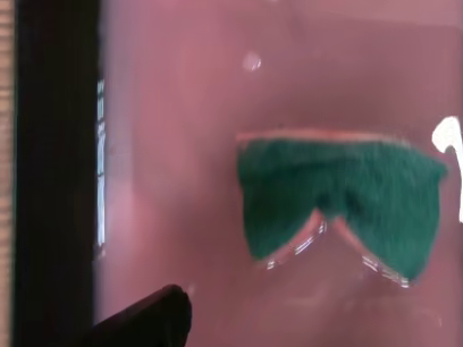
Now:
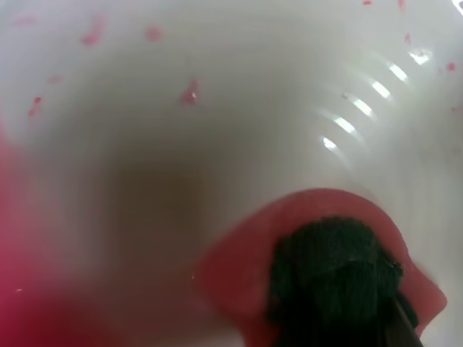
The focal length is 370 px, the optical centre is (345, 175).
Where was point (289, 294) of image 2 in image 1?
moved
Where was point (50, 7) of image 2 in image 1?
out of view
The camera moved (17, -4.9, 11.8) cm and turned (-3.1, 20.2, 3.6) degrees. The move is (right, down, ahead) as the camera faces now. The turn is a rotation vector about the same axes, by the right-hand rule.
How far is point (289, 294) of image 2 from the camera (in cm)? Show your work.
Same point in image 1: it moved, so can't triangulate
Estimated depth ≈ 9.2 cm
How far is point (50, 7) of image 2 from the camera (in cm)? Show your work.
Same point in image 1: out of view, so can't triangulate
Estimated depth ≈ 8.7 cm
